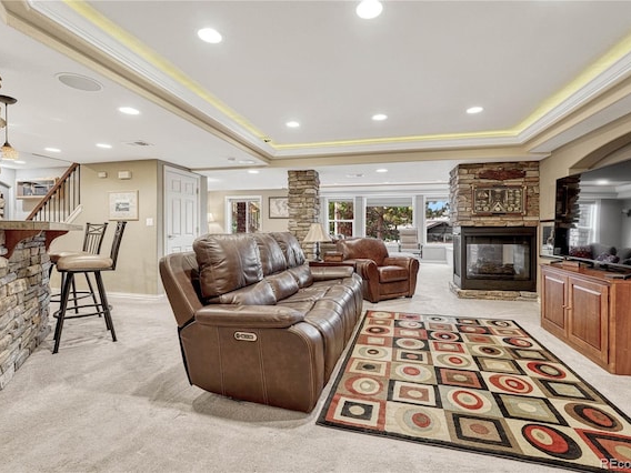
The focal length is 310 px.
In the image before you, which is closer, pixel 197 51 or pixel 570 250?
pixel 197 51

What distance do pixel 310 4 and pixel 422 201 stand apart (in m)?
8.29

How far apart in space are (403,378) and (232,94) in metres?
2.98

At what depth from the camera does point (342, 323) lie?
2370 mm

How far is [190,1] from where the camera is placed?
1843 millimetres

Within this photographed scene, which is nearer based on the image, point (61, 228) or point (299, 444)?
point (299, 444)

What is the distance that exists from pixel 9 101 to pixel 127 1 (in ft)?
5.90

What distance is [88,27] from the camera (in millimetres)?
2000

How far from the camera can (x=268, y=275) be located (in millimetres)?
2873

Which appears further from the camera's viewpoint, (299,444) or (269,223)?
(269,223)

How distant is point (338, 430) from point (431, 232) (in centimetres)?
880

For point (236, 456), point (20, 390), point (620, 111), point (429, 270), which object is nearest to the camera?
point (236, 456)

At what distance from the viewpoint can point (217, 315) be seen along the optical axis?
1.83m

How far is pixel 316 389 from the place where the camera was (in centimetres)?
177

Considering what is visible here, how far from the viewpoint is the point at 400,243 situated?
9389 millimetres

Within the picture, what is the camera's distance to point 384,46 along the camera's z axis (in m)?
2.29

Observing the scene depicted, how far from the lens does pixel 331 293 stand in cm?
283

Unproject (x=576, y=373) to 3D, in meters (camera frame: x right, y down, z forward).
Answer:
(1.93, 1.01, 2.32)

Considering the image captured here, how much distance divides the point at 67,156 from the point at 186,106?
119 inches

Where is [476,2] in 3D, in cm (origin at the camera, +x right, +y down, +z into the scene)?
(94, -137, 184)

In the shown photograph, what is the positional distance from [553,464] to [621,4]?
101 inches

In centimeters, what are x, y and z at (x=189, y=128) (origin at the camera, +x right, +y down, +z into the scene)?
(-138, -119, 345)

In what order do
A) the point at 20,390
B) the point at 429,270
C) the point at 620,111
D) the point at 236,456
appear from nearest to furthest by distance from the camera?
the point at 236,456
the point at 20,390
the point at 620,111
the point at 429,270
